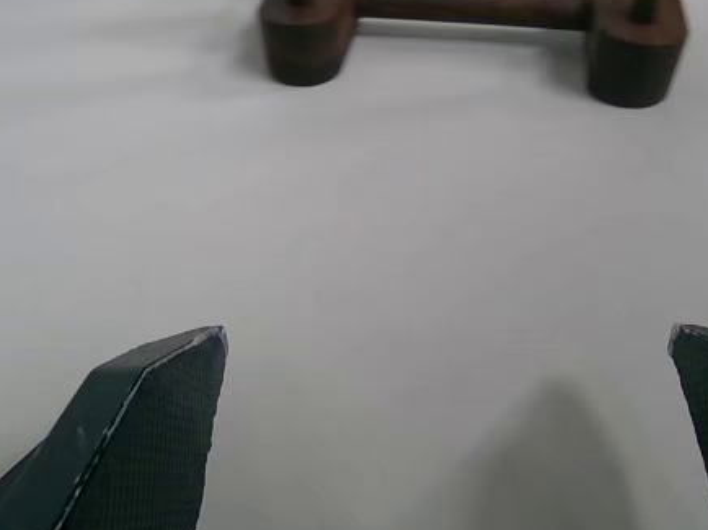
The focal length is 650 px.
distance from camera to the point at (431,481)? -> The z-distance from the camera to the point at (431,481) is 4.3 inches.
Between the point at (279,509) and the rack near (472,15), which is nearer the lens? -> Between the rack near (472,15) and the point at (279,509), the one that comes first in depth is the point at (279,509).
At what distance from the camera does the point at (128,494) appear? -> The point at (128,494) has a depth from the camera of 2.6 inches.
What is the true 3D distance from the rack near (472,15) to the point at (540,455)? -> The segment joining the rack near (472,15) and the point at (540,455) has a length of 5.6 inches.
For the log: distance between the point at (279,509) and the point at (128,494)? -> The straight-line distance between the point at (279,509) and the point at (128,494) is 1.7 inches.
